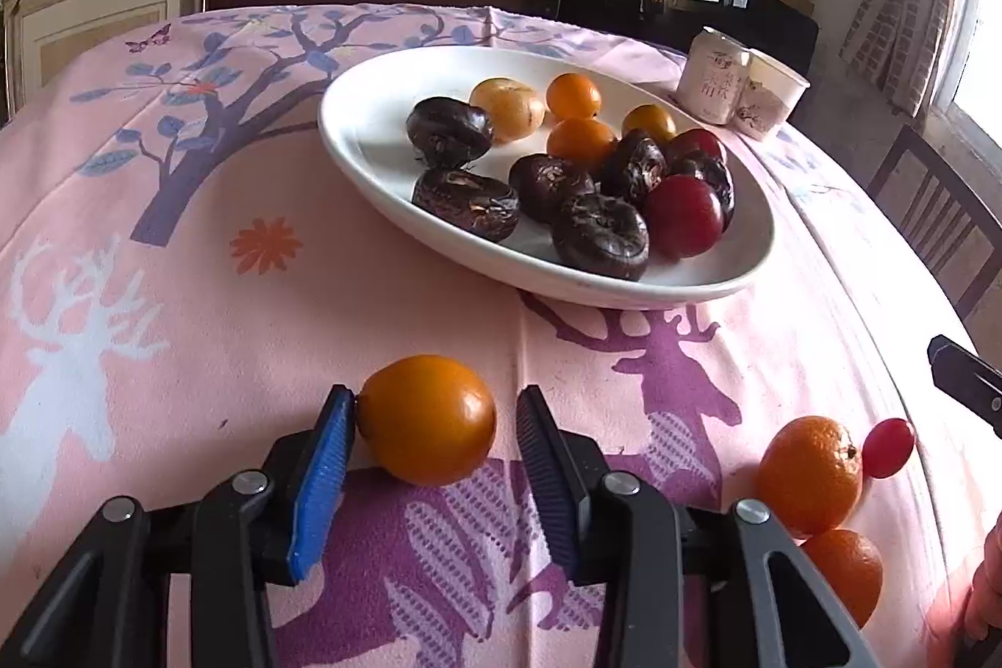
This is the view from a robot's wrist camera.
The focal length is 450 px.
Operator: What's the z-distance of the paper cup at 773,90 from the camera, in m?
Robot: 0.320 m
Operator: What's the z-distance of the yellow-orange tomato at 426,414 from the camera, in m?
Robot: 0.108 m
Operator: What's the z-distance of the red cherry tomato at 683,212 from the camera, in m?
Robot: 0.178 m
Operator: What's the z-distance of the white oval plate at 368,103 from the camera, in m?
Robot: 0.243 m
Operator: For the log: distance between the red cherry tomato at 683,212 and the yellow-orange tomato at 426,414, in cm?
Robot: 14.8 cm
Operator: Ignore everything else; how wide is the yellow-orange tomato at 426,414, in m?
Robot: 0.035 m
